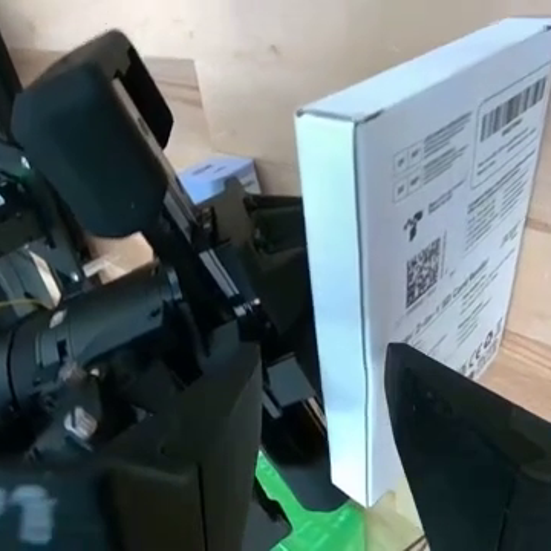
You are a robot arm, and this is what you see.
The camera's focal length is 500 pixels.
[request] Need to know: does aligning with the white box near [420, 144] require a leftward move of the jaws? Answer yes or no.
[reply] No
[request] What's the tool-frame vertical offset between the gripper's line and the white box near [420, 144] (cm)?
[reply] Up 4.7 cm
